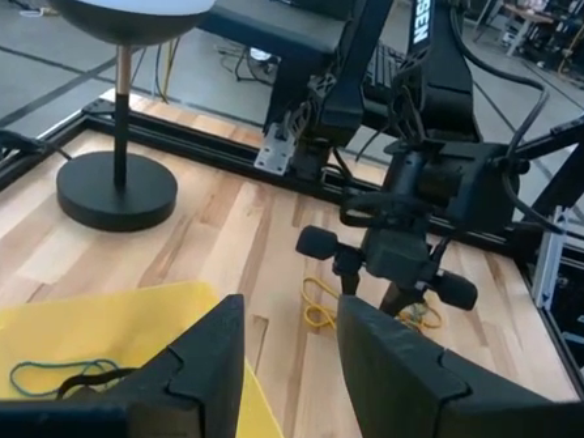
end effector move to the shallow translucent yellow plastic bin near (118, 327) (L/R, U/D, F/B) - 135 millimeters left, then 151 millimeters down, then 237 millimeters forward
